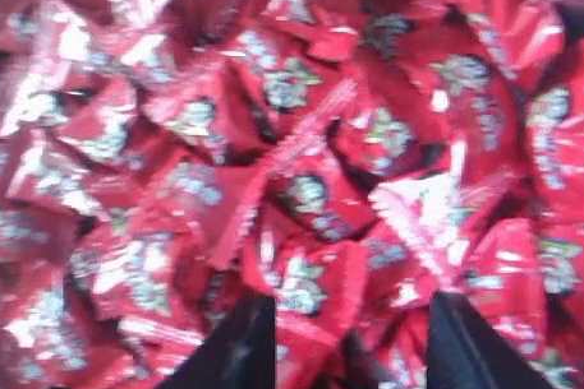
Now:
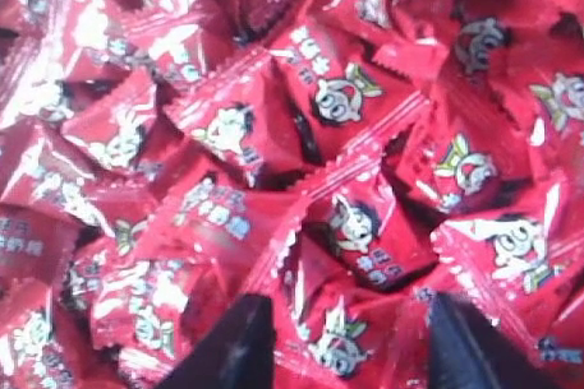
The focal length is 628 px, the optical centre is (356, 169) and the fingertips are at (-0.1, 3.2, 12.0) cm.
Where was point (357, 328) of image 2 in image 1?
[316, 270]
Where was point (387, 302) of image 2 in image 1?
[338, 248]
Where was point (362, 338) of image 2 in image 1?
[321, 279]
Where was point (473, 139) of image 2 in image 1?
[392, 111]
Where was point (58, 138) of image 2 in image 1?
[53, 140]
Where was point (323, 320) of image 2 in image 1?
[287, 267]
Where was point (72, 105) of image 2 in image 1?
[64, 111]
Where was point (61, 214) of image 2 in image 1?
[62, 208]
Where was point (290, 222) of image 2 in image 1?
[254, 191]
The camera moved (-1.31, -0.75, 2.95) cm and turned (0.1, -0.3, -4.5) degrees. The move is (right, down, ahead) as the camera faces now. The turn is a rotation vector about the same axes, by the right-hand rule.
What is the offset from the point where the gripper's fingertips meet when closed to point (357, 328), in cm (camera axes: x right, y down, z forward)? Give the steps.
Same point in image 1: (316, 270)
Lens distortion: small
Without the rotation = (316, 270) rotated by (-0.1, 0.3, 4.5) degrees = (311, 268)
Disparity in y = 268 - 328 = -60 px
Pixels from centre = 268 - 169 = 99 px
Depth = (focal length * move down - pixels from centre * move ahead) / disparity = (628 * (-0.75) - 99 * 2.95) / (-60) = (-471 - 292.05) / (-60) = -763.05 / (-60) = 12.7 cm
Right of the camera = (x - centre x) * depth / focal length = (357 - 356) * 12.7 / 628 = 0.0 cm
Down from the camera = (y - centre y) * depth / focal length = (328 - 169) * 12.7 / 628 = 3.2 cm
Offset = (right, down, depth) - fingertips = (0.0, 3.2, 12.7) - (-0.1, 3.2, 12.0) = (0.1, 0.0, 0.7) cm
Between the fingers? maybe
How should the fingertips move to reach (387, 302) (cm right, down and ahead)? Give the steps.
Same point in image 1: (338, 248)
Lens distortion: small
Without the rotation = (338, 248) rotated by (-0.1, 0.3, 4.5) degrees = (335, 248)
Disparity in y = 248 - 302 = -54 px
Pixels from centre = 248 - 169 = 79 px
Depth = (focal length * move down - pixels from centre * move ahead) / disparity = (628 * (-0.75) - 79 * 2.95) / (-54) = (-471 - 233.05) / (-54) = -704.05 / (-54) = 13.0 cm
Right of the camera = (x - centre x) * depth / focal length = (387 - 356) * 13.0 / 628 = 0.6 cm
Down from the camera = (y - centre y) * depth / focal length = (302 - 169) * 13.0 / 628 = 2.8 cm
Offset = (right, down, depth) - fingertips = (0.6, 2.8, 13.0) - (-0.1, 3.2, 12.0) = (0.7, -0.4, 1.0) cm
Between the fingers? maybe
